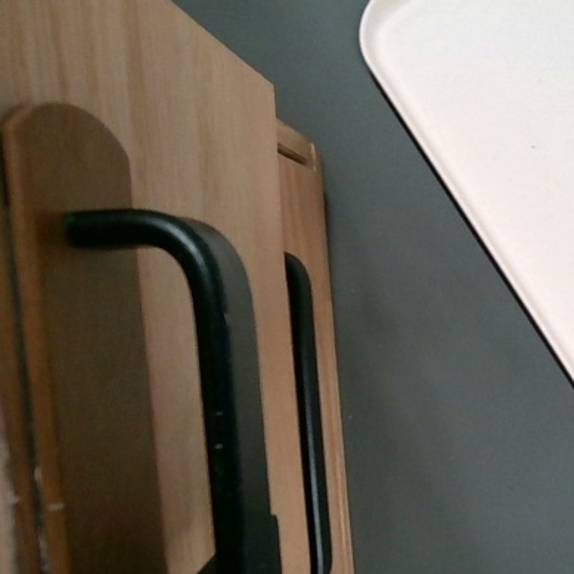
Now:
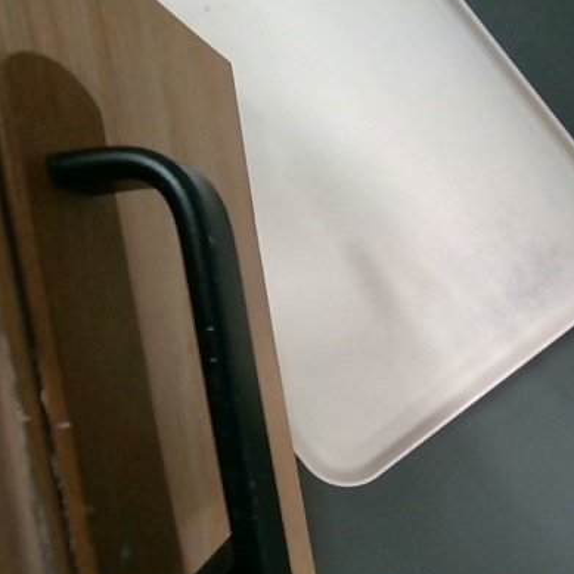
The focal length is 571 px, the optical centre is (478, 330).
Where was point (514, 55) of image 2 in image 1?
out of view
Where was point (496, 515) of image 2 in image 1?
out of view
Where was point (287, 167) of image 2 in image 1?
out of view
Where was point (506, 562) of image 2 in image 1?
out of view
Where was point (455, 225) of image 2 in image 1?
out of view
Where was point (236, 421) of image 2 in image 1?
on the gripper
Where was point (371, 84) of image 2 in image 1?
out of view
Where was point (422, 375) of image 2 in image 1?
out of view
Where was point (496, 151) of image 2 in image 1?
out of view
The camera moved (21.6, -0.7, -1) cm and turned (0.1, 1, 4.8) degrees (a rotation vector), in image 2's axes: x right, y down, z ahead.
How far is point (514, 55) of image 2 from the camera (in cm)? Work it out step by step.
Match in image 1: out of view, so can't triangulate
Depth by eye ≈ 35.5 cm
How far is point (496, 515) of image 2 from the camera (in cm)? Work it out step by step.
Match in image 1: out of view, so can't triangulate
Depth by eye ≈ 38.5 cm
